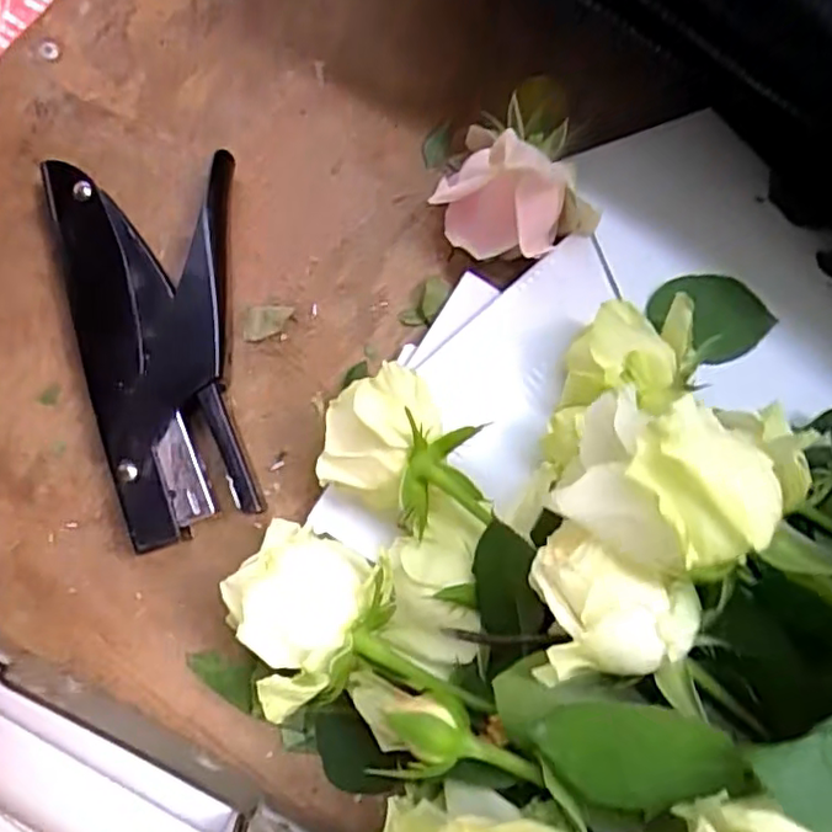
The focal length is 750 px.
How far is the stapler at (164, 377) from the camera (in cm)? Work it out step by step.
Opposite edges: (109, 195), (139, 554)
Physical size ≈ 14.1 cm
Apparent size = √((139 - 109)² + (554 - 195)²) = 360 px
Depth = focal length · physical size / apparent size = 750 · 14.1 / 360 = 29.4 cm
